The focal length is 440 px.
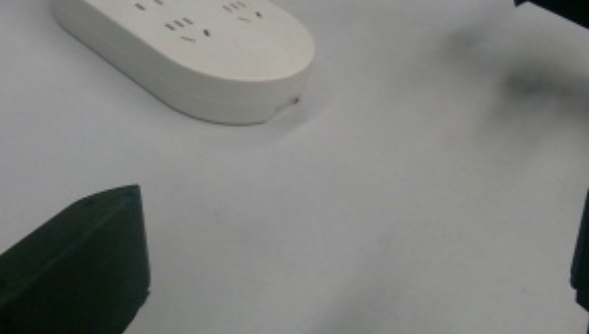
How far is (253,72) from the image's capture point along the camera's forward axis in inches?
9.03

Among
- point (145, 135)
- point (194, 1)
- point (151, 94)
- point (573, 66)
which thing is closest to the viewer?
point (145, 135)

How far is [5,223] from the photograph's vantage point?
0.564 ft

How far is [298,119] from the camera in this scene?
25.9cm

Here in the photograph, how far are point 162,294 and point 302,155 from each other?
4.11 inches

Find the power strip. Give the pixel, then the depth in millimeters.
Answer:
(180, 23), 246 millimeters

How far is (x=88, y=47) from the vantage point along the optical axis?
0.26 meters

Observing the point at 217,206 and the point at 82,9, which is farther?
the point at 82,9

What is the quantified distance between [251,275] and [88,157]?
0.09 meters

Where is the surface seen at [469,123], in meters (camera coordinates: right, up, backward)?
(0.122, 0.031, -0.301)

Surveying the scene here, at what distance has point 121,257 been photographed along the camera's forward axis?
78mm

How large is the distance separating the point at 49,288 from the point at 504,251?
8.44 inches

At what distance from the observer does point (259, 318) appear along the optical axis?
16.7cm

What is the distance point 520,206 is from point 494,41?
23.0 cm

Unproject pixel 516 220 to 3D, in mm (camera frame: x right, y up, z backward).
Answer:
(124, -30, -240)

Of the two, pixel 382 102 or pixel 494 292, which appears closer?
pixel 494 292

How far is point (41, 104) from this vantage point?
22.1 centimetres

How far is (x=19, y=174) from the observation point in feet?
0.62
